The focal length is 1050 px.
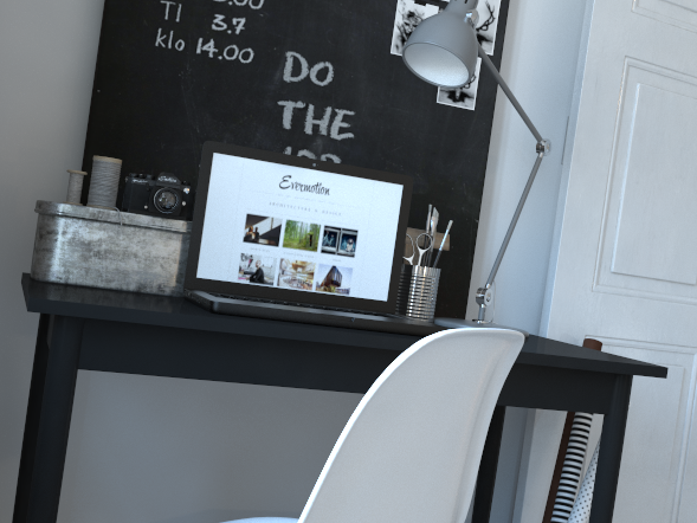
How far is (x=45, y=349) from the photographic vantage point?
2.18m

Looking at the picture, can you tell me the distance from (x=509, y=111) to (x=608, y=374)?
93cm

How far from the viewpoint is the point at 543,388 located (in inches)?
77.2

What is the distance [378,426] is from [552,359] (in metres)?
0.76

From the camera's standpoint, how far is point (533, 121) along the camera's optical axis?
273 cm

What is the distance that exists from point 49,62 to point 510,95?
40.1 inches

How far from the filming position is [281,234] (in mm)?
2143

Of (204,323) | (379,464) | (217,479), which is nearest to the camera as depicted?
(379,464)

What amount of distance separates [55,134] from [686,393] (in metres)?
1.75

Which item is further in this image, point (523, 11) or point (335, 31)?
point (523, 11)

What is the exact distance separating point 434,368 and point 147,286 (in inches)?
38.5

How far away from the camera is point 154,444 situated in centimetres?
247

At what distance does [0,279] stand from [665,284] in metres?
1.64

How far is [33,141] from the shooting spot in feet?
7.76

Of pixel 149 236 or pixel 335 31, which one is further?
pixel 335 31

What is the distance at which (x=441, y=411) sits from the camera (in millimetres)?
1282

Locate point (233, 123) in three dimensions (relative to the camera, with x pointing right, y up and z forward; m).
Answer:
(-0.26, 0.31, 2.44)

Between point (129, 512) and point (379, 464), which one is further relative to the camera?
point (129, 512)

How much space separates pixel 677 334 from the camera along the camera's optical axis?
2.77m

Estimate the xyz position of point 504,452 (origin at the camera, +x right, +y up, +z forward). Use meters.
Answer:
(0.41, -0.51, 2.75)

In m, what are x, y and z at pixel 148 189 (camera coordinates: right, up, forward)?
(-0.38, 0.14, 2.07)

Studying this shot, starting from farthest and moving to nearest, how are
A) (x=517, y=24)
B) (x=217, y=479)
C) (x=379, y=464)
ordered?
(x=517, y=24) > (x=217, y=479) > (x=379, y=464)

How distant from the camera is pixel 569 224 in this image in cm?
258
